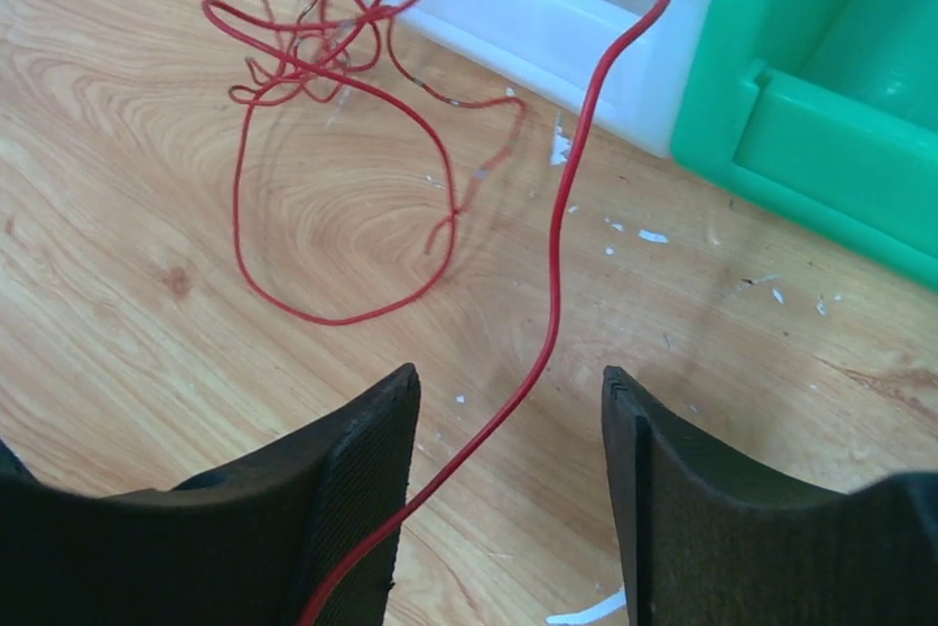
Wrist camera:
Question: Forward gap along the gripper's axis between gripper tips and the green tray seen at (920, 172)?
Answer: It's 0.2 inches.

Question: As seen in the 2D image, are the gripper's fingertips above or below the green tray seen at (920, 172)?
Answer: The gripper's fingertips appear below the green tray seen at (920, 172) in the 2D image.

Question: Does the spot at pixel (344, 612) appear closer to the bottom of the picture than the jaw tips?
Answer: Yes.

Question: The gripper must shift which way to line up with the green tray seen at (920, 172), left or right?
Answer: Right.

